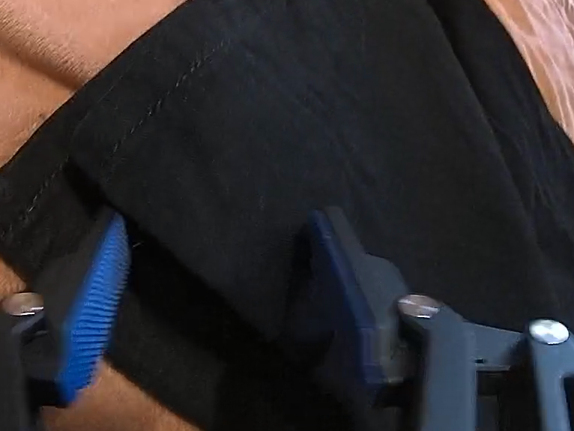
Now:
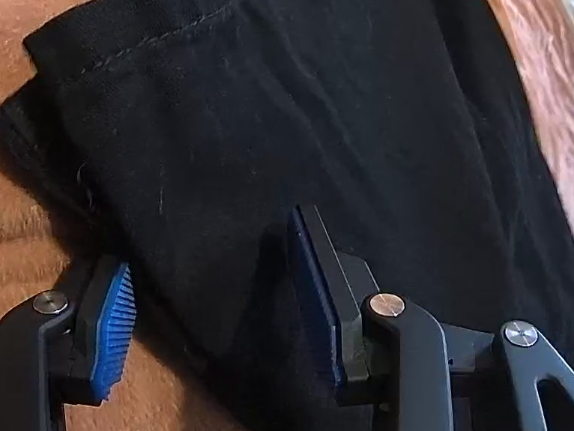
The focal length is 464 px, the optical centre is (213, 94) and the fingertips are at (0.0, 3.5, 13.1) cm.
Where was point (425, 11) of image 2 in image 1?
[421, 6]
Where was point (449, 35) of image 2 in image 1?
[447, 26]
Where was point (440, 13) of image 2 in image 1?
[433, 5]
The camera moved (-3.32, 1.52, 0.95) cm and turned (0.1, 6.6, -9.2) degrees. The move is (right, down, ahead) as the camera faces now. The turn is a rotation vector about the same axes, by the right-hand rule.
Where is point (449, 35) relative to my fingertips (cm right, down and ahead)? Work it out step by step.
Match in image 1: (447, 26)
Lens distortion: too large to triangulate
Estimated depth ≈ 20.9 cm
Right of the camera ≈ 11.8 cm
Down from the camera ≈ -3.0 cm
From the fingertips = (right, down, depth) − fingertips = (11.8, -3.0, 20.9) − (0.0, 3.5, 13.1) = (11.8, -6.5, 7.8) cm
Would the fingertips close on that exact spot? no
